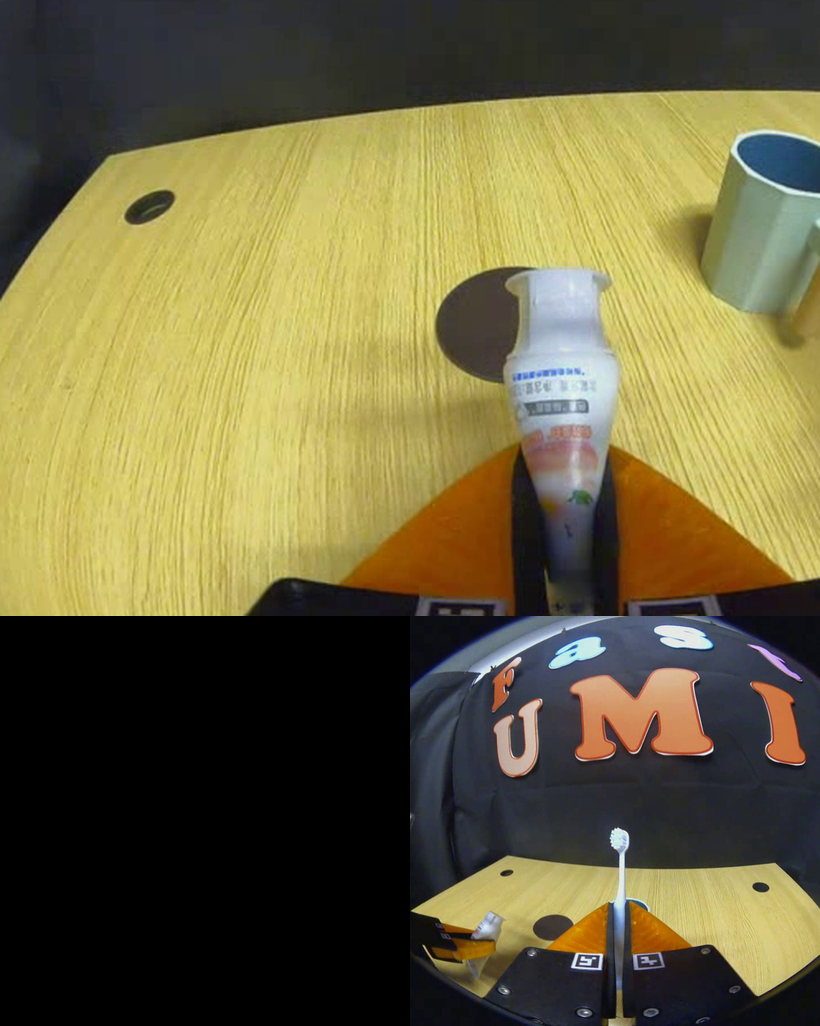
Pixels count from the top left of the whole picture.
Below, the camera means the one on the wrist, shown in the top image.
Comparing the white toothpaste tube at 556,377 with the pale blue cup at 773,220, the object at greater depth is the pale blue cup.
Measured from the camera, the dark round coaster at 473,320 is 306 millimeters away.
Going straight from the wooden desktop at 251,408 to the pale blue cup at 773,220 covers 309 millimeters.
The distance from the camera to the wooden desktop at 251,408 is 295 millimeters.
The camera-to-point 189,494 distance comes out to 263 millimeters.
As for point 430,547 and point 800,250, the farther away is point 800,250.
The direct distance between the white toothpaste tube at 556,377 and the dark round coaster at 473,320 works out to 177 millimeters.
